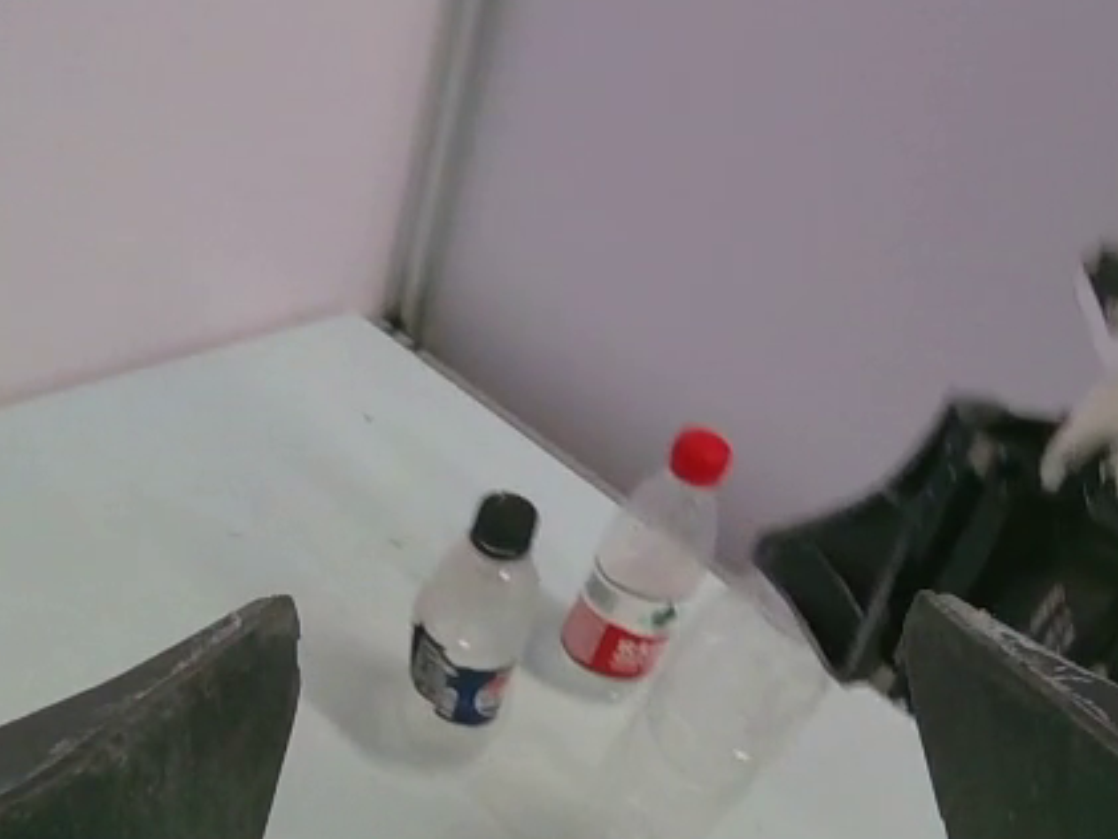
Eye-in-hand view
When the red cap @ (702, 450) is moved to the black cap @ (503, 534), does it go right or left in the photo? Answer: Left.
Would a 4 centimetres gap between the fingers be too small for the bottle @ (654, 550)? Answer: Yes.
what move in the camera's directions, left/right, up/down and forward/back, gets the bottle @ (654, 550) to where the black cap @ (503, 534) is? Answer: Left 7.4 centimetres, then up 1.2 centimetres, then back 8.3 centimetres.
